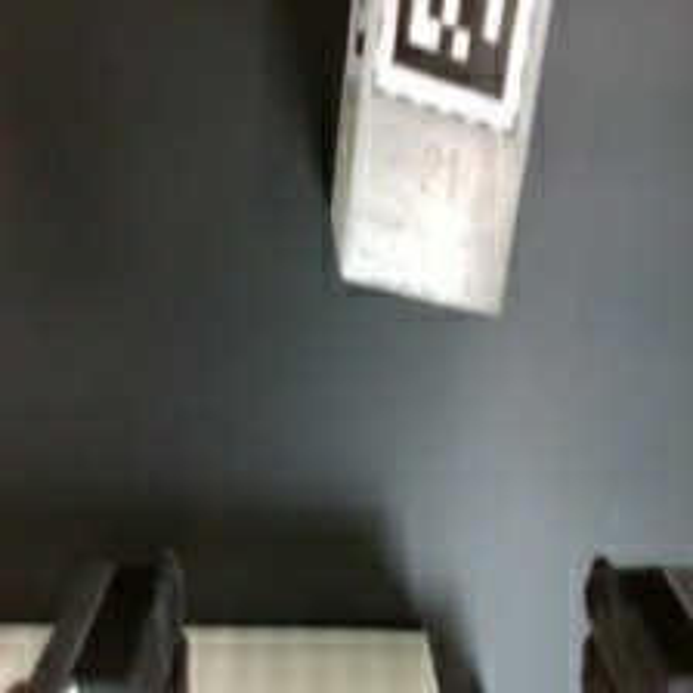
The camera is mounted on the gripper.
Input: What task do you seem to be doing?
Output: I seem to be moving an open gripper over a surface to handle parts, one of which has a marker on it.
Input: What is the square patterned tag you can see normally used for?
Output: Helping cameras identify and locate an object
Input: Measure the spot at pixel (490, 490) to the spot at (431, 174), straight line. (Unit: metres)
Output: 0.067
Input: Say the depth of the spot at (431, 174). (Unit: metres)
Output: 0.085
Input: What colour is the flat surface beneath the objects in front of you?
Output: Dark grey
